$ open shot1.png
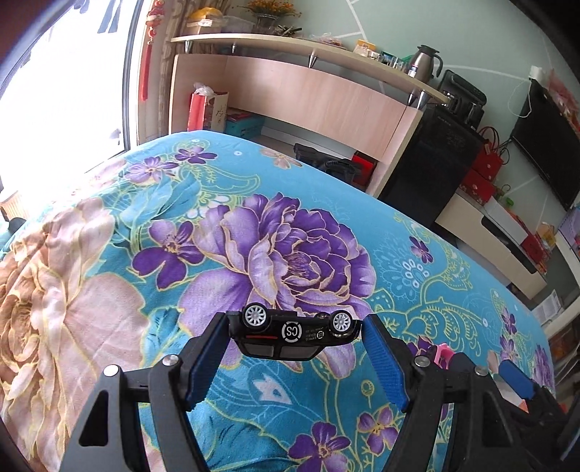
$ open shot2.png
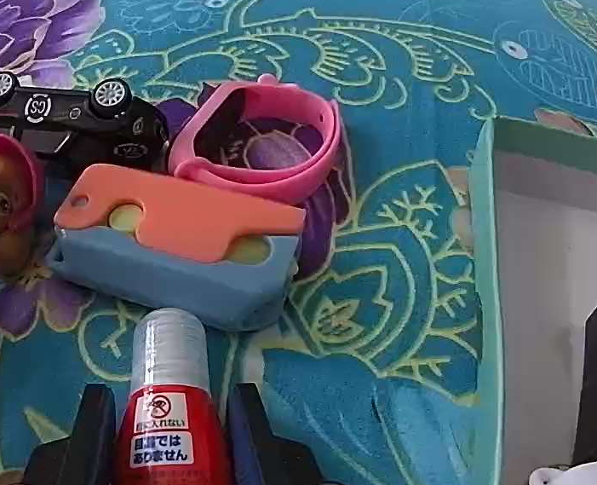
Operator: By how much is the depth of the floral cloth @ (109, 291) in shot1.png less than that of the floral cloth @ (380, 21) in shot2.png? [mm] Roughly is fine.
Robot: 109
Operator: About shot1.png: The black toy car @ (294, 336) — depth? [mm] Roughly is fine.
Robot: 101
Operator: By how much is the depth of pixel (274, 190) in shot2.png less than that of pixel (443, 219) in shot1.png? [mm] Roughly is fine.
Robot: 927
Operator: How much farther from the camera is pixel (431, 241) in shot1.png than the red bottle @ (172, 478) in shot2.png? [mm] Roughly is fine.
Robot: 209
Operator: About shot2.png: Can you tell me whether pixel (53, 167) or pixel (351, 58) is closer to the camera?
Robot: pixel (53, 167)
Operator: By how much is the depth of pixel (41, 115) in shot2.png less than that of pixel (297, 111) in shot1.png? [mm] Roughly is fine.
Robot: 1009
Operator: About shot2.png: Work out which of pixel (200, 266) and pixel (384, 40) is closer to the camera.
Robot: pixel (200, 266)
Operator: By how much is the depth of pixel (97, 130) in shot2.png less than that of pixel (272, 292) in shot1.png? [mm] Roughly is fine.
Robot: 30
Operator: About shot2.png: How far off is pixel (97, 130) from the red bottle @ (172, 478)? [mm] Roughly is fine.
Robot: 109
